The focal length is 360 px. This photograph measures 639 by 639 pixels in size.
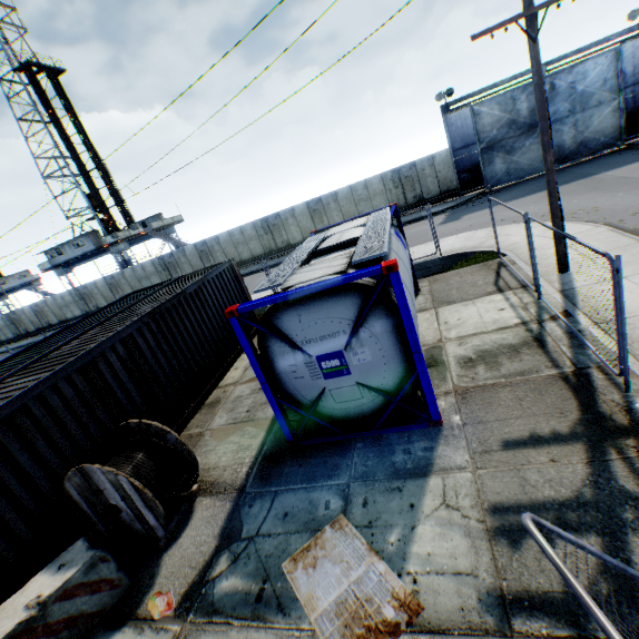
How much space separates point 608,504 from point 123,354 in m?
8.75

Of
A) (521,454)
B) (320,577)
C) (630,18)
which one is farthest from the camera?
(630,18)

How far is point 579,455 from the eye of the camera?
190 inches

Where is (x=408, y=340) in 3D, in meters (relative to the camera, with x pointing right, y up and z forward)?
(1.45, -0.33, 5.86)

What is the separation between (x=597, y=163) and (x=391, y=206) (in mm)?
18145

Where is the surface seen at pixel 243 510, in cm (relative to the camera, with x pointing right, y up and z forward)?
(-128, -320, 601)

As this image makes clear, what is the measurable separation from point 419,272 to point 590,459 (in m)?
11.1

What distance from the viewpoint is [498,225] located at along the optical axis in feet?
54.4

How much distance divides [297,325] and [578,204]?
50.9 feet

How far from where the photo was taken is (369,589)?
4.24 metres

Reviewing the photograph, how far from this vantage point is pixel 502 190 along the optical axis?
2331cm

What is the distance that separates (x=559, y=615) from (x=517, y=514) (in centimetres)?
106

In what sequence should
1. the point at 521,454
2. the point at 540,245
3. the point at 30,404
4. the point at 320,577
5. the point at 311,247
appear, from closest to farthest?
the point at 320,577 → the point at 521,454 → the point at 30,404 → the point at 311,247 → the point at 540,245

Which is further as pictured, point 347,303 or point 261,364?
point 261,364

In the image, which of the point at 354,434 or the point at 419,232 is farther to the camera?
the point at 419,232

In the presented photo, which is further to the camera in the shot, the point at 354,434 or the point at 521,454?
the point at 354,434

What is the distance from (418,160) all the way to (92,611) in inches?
1082

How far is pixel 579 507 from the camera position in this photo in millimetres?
4265

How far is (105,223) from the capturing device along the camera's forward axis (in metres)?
43.5

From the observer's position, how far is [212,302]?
11699 millimetres

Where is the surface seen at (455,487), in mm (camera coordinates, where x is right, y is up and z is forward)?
(1909, -2343, 5049)

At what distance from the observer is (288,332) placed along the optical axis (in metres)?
6.11

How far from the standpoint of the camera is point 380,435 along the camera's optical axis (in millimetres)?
6485
